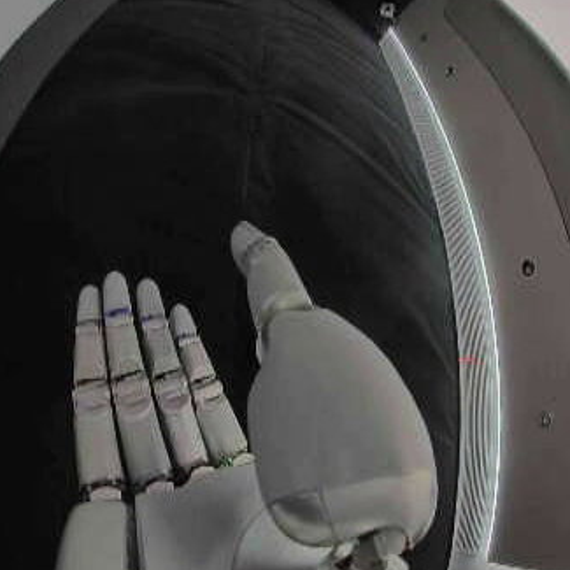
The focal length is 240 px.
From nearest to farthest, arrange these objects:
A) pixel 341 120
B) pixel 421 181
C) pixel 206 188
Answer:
pixel 206 188 < pixel 341 120 < pixel 421 181

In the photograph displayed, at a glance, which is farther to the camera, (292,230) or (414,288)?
(414,288)

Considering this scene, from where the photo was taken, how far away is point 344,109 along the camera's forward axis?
120.8 cm

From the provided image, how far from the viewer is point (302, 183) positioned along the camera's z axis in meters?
0.852

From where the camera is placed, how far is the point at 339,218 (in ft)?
3.021

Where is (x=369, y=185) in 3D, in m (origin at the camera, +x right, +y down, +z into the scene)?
(0.419, -0.400, 1.115)

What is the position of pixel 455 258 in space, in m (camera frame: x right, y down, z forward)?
(1.189, -0.179, 1.438)

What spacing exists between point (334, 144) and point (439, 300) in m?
0.924

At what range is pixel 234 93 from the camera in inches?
30.50

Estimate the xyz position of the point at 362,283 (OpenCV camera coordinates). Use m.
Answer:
(0.302, -0.010, 0.906)

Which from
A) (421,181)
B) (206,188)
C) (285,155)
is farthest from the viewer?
(421,181)

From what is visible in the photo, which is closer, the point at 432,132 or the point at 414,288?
the point at 414,288

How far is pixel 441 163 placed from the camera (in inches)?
63.50

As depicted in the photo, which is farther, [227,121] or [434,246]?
[434,246]

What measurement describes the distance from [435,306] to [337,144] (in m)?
0.882

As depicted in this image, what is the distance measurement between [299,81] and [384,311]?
964 mm

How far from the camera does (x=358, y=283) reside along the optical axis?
0.895 meters

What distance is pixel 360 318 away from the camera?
33.73 inches

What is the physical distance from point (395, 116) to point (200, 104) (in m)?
1.656

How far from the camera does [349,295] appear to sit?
0.852 m

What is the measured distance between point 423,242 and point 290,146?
939 millimetres

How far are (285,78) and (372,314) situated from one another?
94.8 cm

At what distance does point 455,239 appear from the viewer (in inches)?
57.49
